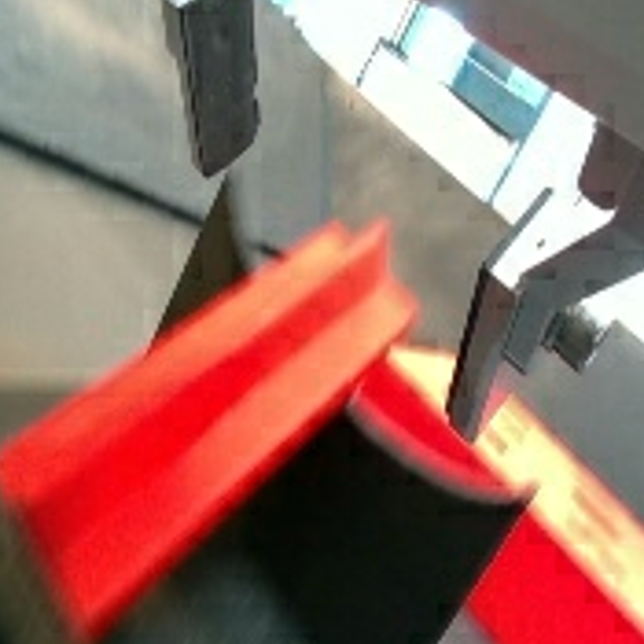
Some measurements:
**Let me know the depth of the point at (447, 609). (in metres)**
Maybe 0.148 metres.

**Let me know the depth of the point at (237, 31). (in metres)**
Maybe 0.171 metres.

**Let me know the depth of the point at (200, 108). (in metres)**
Maybe 0.176 metres.

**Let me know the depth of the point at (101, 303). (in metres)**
Maybe 0.250 metres.

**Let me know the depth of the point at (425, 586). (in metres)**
Maybe 0.151 metres.

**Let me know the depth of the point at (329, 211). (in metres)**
Maybe 0.652 metres.

